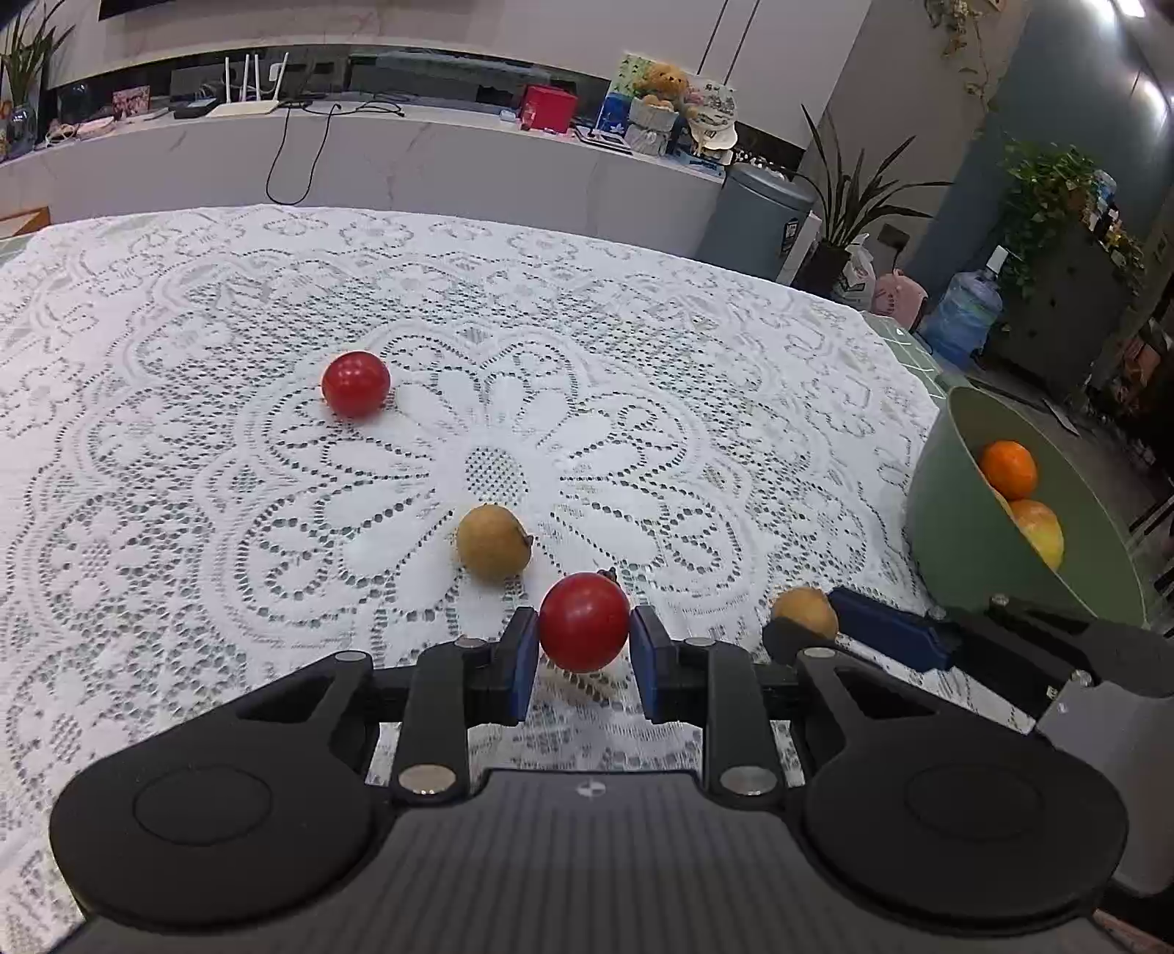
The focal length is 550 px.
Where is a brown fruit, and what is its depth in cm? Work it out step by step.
Position in the image: (491, 538)
Edge pixels: (466, 514), (517, 574)
Span in the image = √((517 - 466)² + (574 - 514)²) = 79 px
Actual span ≈ 2.8 cm
Distance from the camera = focal length · actual span / span in the image = 550 · 2.8 / 79 = 19.5 cm
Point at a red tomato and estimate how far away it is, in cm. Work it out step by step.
Position in the image: (585, 607)
Edge pixels: (583, 572), (583, 672)
Span in the image = 672 - 572 = 100 px
Actual span ≈ 2.9 cm
Distance from the camera = focal length · actual span / span in the image = 550 · 2.9 / 100 = 15.9 cm
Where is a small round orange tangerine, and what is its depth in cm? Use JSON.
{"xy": [1009, 465], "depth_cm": 29.0}
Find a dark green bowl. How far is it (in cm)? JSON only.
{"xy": [972, 555], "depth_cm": 22.0}
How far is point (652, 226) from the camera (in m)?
1.493
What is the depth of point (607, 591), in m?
0.154
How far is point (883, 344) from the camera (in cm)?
52.8
